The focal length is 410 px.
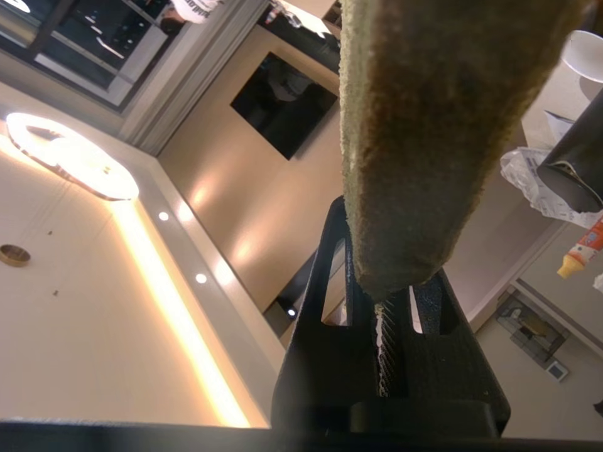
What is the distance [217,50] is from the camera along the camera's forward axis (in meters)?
4.433

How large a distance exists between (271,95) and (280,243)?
153.1 cm

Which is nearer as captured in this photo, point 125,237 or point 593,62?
point 593,62

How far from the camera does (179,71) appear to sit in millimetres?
4421

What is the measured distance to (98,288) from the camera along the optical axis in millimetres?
2908

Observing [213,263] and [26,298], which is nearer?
[26,298]

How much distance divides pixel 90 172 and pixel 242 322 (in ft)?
5.541

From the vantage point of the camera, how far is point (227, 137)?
4262 mm

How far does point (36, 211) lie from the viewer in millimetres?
3128

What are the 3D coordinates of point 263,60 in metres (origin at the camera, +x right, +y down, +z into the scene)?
(-0.385, -1.715, 4.230)

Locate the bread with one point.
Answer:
(430,126)

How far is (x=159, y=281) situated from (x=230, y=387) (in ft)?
3.431

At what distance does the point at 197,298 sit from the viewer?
3.387 m

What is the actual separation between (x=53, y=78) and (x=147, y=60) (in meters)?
0.895

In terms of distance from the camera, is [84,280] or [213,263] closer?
[84,280]

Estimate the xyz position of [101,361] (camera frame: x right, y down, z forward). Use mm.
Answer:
(-1171, 797, 2460)

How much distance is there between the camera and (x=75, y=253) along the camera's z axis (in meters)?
3.040

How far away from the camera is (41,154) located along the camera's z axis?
2.366 meters
